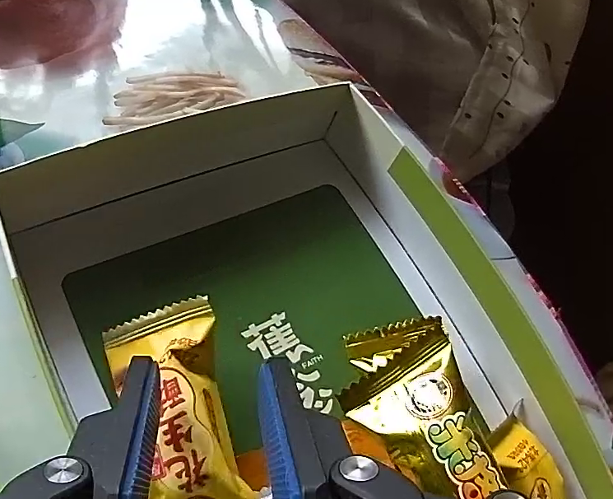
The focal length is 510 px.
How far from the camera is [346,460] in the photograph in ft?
0.270

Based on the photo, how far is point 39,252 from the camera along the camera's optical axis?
6.20 inches

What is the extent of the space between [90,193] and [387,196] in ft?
0.386

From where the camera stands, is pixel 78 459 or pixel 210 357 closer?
pixel 78 459

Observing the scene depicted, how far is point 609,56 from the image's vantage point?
2.007 feet

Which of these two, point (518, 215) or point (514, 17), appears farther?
point (518, 215)

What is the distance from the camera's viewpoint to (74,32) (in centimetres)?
23.0

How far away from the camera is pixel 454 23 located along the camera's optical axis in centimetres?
49.9

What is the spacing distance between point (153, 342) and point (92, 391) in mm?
26

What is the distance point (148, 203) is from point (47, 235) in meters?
0.040

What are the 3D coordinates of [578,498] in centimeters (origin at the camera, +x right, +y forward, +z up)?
(11.1, 16.0, -9.4)

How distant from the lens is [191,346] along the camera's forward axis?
0.141m

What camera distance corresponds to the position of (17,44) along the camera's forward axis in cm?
21.5

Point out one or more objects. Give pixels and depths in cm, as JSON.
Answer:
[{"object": "white open box", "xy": [176, 179], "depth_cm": 18.5}, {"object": "yellow snack packet", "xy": [197, 459], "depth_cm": 11.9}, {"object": "gold packet", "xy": [435, 409], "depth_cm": 13.4}]

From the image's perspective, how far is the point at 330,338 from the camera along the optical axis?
0.590ft

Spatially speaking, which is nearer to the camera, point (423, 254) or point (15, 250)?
point (15, 250)

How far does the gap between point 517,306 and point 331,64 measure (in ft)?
0.549

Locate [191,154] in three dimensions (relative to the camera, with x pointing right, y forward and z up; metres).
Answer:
(-0.042, 0.181, 0.035)
